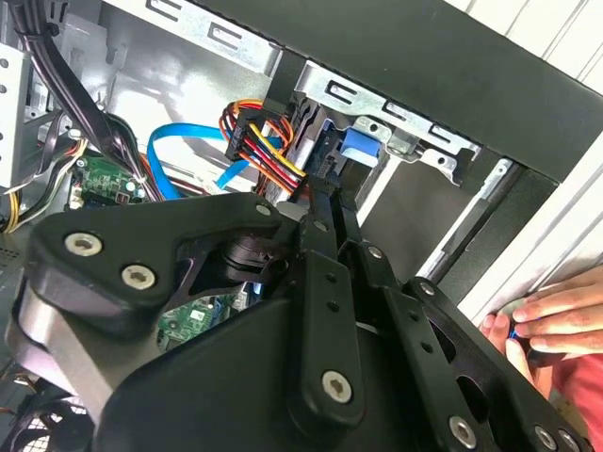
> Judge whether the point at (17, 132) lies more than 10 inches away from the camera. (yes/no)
No
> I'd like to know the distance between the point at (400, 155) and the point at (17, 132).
6.5 inches
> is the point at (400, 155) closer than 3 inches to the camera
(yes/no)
No
